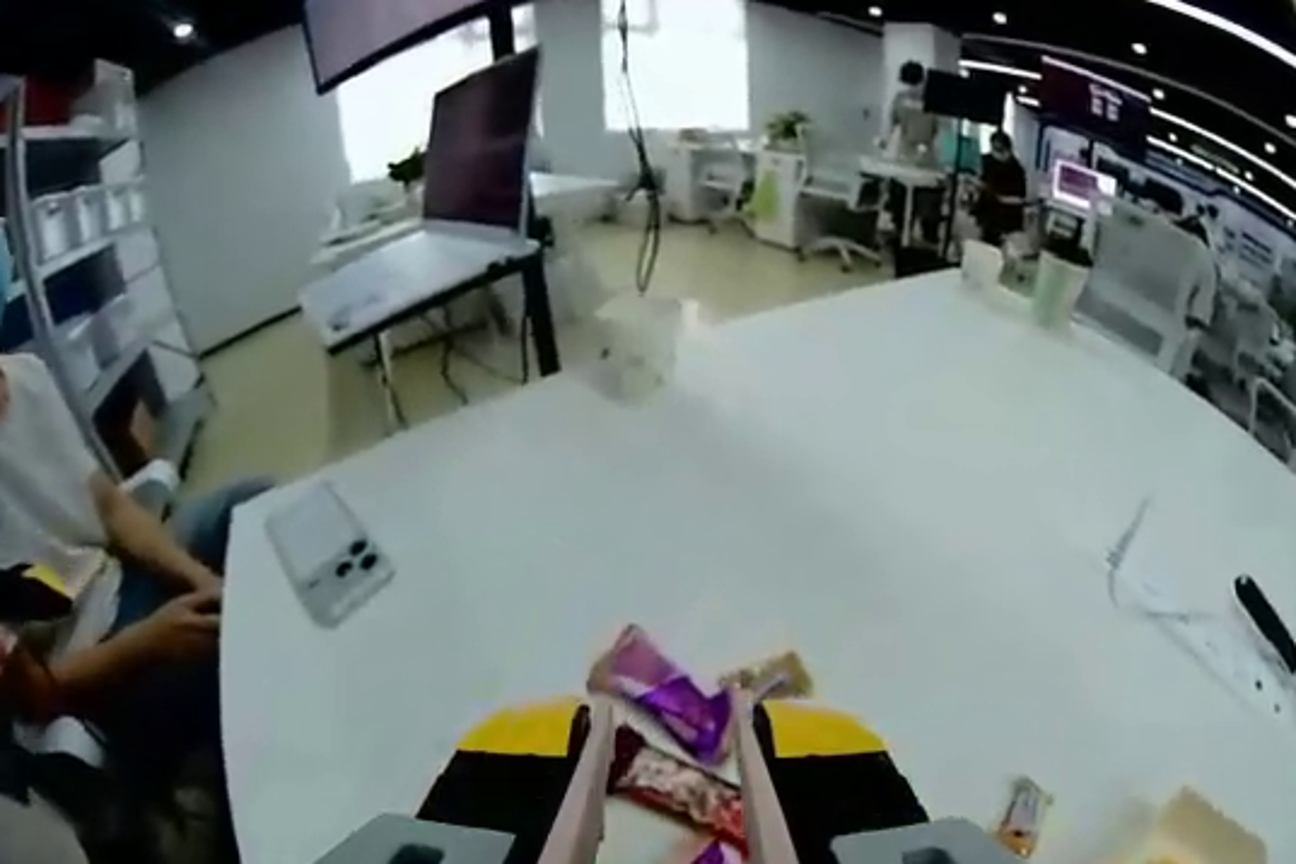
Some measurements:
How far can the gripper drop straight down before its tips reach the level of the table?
4.8 in
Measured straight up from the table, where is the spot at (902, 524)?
0.0 in
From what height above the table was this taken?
9.7 in
